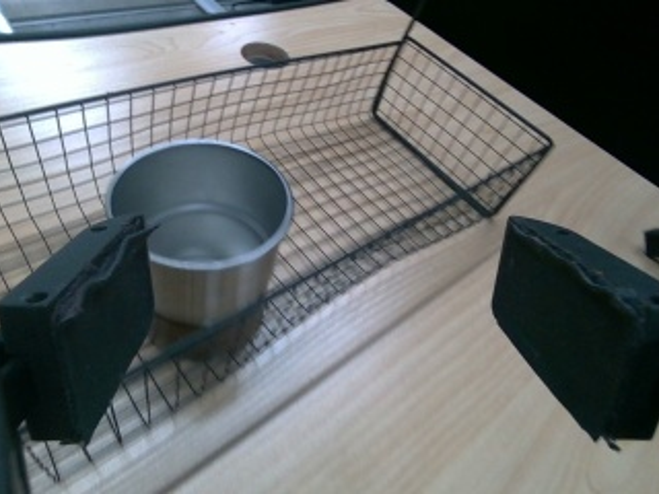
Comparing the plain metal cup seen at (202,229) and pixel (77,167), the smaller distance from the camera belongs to the plain metal cup seen at (202,229).
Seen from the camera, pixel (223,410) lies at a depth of 21.7 centimetres.
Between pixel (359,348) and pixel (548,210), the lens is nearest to pixel (359,348).
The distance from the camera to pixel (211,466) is 20.0 centimetres.
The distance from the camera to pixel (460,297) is 30.5 centimetres.
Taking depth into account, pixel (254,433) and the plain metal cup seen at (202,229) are 10.7 centimetres apart.
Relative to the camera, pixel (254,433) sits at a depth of 21.4 centimetres.
